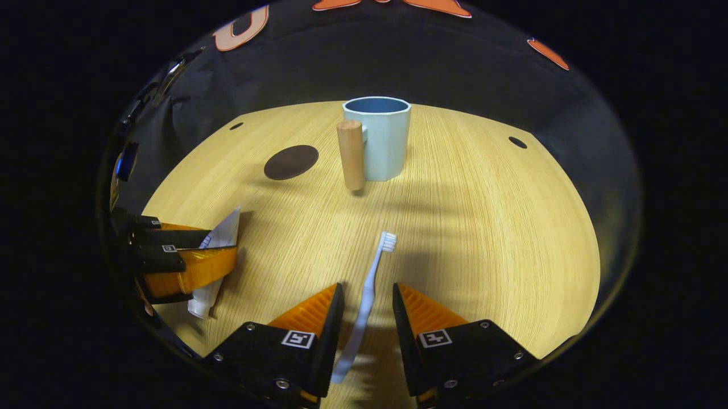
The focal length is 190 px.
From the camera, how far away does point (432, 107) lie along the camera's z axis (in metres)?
0.393

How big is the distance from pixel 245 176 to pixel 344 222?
8.12 inches

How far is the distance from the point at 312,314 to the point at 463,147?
348 mm

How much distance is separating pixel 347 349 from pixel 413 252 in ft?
0.388

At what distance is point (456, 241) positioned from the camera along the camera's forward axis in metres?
0.173

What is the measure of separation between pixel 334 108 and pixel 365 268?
46.6 centimetres

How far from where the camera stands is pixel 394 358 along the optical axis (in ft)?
0.373

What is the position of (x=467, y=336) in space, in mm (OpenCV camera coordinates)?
(50, 61, 62)

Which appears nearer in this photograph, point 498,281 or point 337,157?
point 498,281

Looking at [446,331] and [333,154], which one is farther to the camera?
[333,154]

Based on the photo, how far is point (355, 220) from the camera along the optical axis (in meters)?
0.196

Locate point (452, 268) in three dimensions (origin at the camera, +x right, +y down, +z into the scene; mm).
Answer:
(87, 50, 157)

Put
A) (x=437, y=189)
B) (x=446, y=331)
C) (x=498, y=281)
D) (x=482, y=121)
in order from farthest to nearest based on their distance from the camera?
(x=482, y=121) > (x=437, y=189) > (x=498, y=281) > (x=446, y=331)

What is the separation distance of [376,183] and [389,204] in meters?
0.039

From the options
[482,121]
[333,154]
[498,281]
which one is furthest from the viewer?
[482,121]

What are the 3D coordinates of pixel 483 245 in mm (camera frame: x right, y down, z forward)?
(131, 28, 167)

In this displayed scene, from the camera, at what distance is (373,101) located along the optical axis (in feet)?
0.592

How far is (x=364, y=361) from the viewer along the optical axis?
0.114 meters

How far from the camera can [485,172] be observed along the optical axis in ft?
0.765

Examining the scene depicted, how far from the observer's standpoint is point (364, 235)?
0.185 meters

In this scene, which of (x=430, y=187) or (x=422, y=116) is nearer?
(x=430, y=187)

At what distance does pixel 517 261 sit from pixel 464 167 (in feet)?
0.551

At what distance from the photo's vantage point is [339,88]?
0.407m
